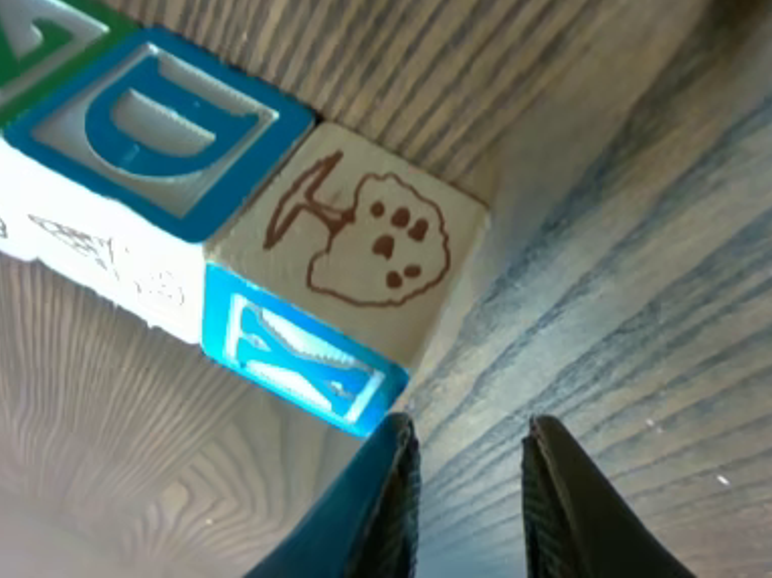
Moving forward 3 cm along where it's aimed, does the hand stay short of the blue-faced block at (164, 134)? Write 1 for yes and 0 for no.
0
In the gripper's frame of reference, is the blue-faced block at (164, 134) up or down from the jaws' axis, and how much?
4.4 cm up
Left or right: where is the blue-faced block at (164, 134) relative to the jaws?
left
